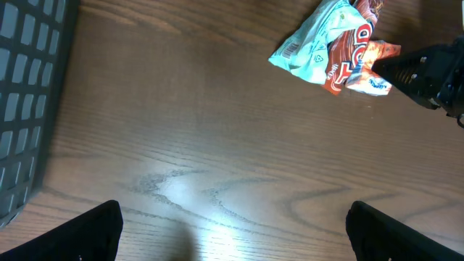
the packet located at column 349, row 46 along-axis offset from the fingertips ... 10.0 inches.
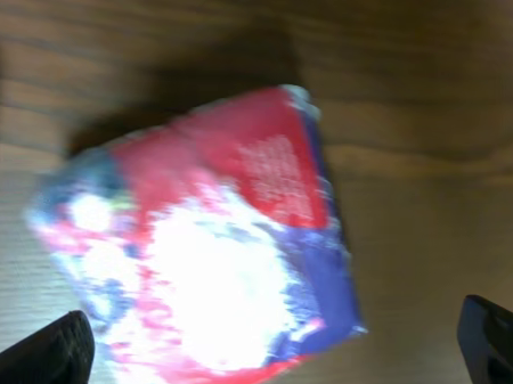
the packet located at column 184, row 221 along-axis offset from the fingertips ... 2.3 inches.
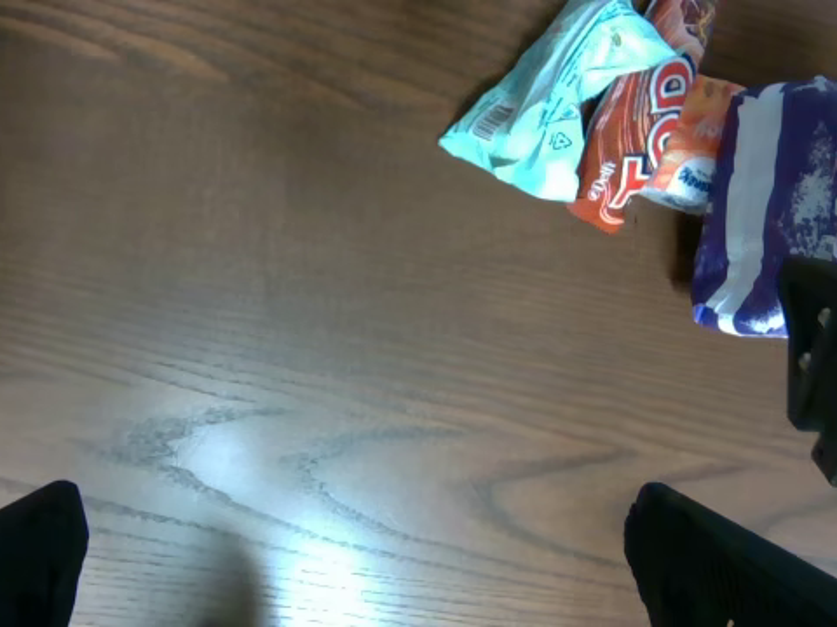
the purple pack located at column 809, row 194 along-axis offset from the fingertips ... 8.2 inches.
